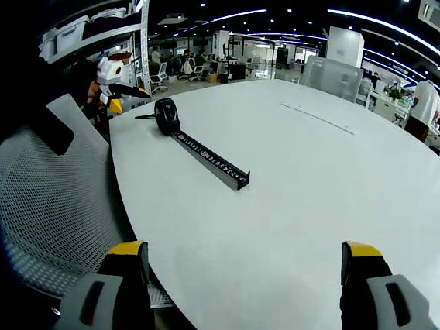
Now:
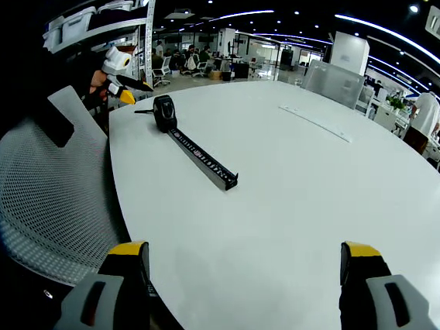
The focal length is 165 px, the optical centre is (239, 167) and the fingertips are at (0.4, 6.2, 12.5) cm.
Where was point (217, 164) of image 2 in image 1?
[226, 164]
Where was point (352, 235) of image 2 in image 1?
[360, 231]
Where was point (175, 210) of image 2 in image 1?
[184, 212]
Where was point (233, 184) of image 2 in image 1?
[245, 183]
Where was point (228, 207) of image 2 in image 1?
[239, 206]
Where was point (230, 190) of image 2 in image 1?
[242, 189]
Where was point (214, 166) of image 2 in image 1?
[224, 166]
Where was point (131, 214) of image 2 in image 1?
[138, 220]
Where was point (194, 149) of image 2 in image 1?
[201, 150]
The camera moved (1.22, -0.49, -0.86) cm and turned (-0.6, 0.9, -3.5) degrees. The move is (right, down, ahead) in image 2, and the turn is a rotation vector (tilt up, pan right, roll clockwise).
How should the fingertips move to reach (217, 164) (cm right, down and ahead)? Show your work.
In image 1: (226, 164)
Lens distortion: small
Corrected for the turn = (226, 164) rotated by (0.6, -0.9, 3.5) degrees = (224, 161)
Disparity in x = 224 − 217 = 7 px, too small to triangulate
Depth ≈ 28.3 cm
Right of the camera ≈ -3.9 cm
Down from the camera ≈ -0.6 cm
From the fingertips = (right, down, depth) − fingertips = (-3.9, -0.6, 28.3) − (0.4, 6.2, 12.5) = (-4.3, -6.8, 15.8) cm
If I closed now, would that point be between the fingertips? no
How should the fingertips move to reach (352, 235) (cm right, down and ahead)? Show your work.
In image 1: (360, 231)
Lens distortion: too large to triangulate
Depth ≈ 20.0 cm
Right of the camera ≈ 18.0 cm
Down from the camera ≈ 10.8 cm
From the fingertips = (right, down, depth) − fingertips = (18.0, 10.8, 20.0) − (0.4, 6.2, 12.5) = (17.6, 4.6, 7.5) cm
If I closed now, would that point be between the fingertips? no
